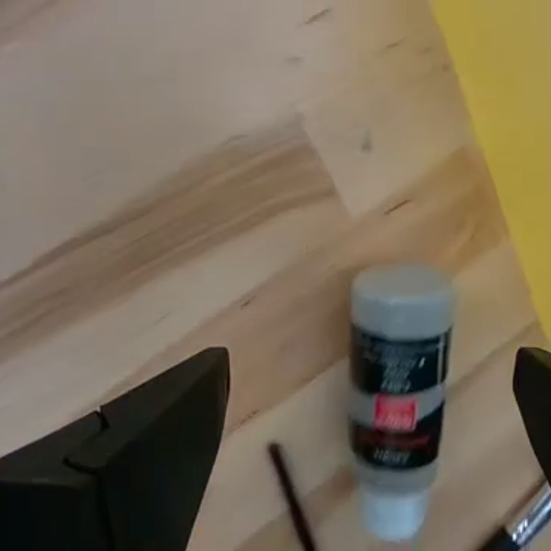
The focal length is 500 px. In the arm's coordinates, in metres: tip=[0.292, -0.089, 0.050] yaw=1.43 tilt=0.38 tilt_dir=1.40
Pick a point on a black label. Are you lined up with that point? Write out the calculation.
Black label: at (395, 366)
Where the gripper would land: (288, 274)
Gap right in the image ≈ 0.025 m
Gap up in the image ≈ -0.025 m
Image right, in the arm's axes = (cos(yaw), sin(yaw)) = (cos(1.43), sin(1.43)) = (0.140, 0.990)
Image up, in the arm's axes = (-sin(yaw), cos(yaw)) = (-0.990, 0.140)
Move = gap right × image right + gap up × image up = 0.025 × (0.140, 0.990) + (-0.025) × (-0.990, 0.140) = (0.028, 0.021) m
Goal = tip + move = (0.292, -0.089) + (0.028, 0.021) = (0.320, -0.068) m
Distance to move = √(0.028² + 0.021²) = 0.035 m
Lined up (within 0.02 m)? 0.035 ≥ 0.02, so no
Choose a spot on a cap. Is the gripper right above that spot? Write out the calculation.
Cap: at (395, 511)
Where the gripper would land: (288, 274)
Gap right in the image ≈ 0.029 m
Gap up in the image ≈ -0.088 m
Image right, in the arm's axes = (cos(yaw), sin(yaw)) = (cos(1.43), sin(1.43)) = (0.140, 0.990)
Image up, in the arm's axes = (-sin(yaw), cos(yaw)) = (-0.990, 0.140)
Move = gap right × image right + gap up × image up = 0.029 × (0.140, 0.990) + (-0.088) × (-0.990, 0.140) = (0.091, 0.016) m
Goal = tip + move = (0.292, -0.089) + (0.091, 0.016) = (0.383, -0.073) m
Distance to move = √(0.091² + 0.016²) = 0.092 m
Lined up (within 0.02 m)? 0.092 ≥ 0.02, so no
